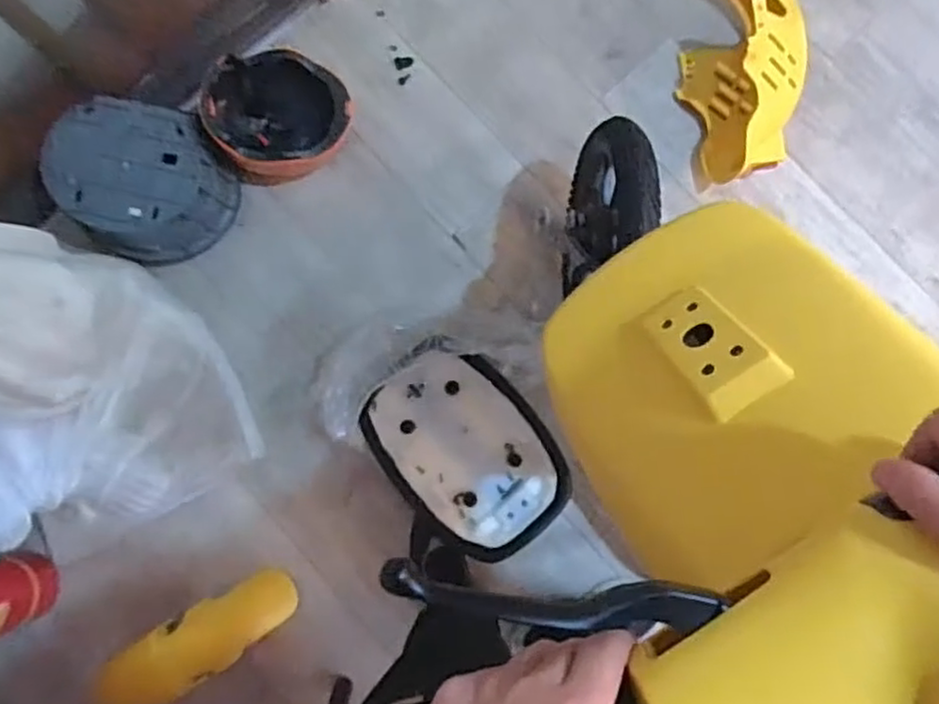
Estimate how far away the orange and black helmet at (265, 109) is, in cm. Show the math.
Endpoints: (196, 112), (352, 112)
Real span ≈ 28.2 cm
Span in pixels = 352 - 196 = 156 px
Focal length ≈ 700 px
Depth = focal length × real span / span in pixels = 700 × 28.2 / 156 = 126.5 cm
